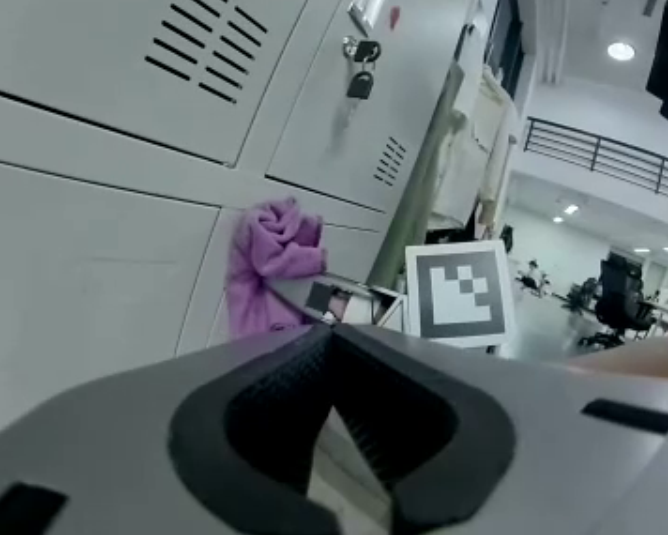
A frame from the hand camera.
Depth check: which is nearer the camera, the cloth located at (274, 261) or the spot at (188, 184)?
The spot at (188, 184) is closer to the camera.

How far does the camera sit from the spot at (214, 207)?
19.5 centimeters.

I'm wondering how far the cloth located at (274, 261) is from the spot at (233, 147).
Best guess: 8.9 centimeters.

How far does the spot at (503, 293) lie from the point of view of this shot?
The spot at (503, 293) sits about 16.6 centimeters away.

